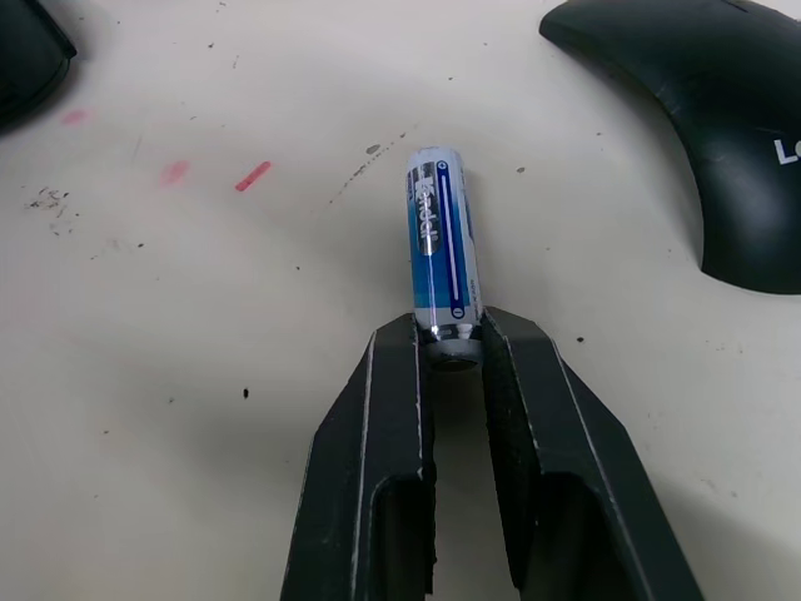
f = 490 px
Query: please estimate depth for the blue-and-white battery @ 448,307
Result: 9.4 cm
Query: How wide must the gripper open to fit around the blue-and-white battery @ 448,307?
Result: 1.3 cm
